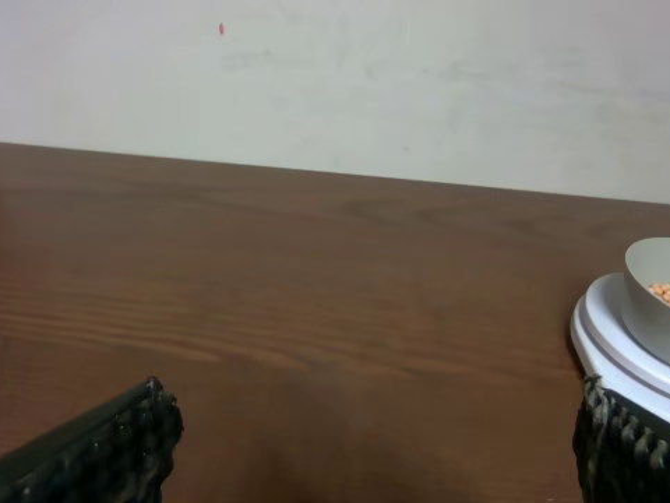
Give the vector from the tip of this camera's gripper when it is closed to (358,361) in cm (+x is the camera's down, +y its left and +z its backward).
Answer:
(4.4, -0.8, -22.9)

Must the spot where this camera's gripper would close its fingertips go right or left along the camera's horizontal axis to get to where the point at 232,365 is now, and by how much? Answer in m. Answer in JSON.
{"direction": "left", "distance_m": 0.078}

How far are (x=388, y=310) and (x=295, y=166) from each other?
0.310 meters

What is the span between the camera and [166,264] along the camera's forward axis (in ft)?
1.375

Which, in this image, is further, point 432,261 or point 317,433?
point 432,261

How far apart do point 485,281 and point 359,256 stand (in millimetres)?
122

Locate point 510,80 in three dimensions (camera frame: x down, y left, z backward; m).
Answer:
(-0.206, -0.211, -0.525)

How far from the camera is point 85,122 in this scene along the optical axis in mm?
621

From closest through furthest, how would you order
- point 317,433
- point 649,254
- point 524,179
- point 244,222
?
1. point 317,433
2. point 649,254
3. point 244,222
4. point 524,179

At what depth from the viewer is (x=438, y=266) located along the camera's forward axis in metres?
0.432

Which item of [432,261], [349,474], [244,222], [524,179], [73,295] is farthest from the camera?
[524,179]

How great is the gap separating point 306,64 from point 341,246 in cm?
24.1

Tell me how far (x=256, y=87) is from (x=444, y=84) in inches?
9.09

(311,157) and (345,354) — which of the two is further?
(311,157)

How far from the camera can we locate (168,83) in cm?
58.1

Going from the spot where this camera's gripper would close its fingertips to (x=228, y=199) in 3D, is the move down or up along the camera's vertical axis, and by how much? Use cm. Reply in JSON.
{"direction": "up", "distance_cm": 9.4}

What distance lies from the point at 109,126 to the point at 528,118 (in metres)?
0.538

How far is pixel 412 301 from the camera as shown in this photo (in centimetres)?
38.4

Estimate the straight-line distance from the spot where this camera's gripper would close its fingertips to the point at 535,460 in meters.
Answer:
0.217

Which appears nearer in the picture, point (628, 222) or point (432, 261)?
point (432, 261)

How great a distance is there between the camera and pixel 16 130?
63.9 cm

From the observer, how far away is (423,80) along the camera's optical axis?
0.539 metres

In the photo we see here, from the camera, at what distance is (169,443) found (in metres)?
0.100

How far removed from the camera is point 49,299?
373 mm

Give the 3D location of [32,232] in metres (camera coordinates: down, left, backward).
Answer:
(-0.018, 0.283, -0.457)

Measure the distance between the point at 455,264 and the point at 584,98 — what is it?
287 mm

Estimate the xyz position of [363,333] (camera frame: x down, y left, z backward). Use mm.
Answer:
(63, -23, -348)
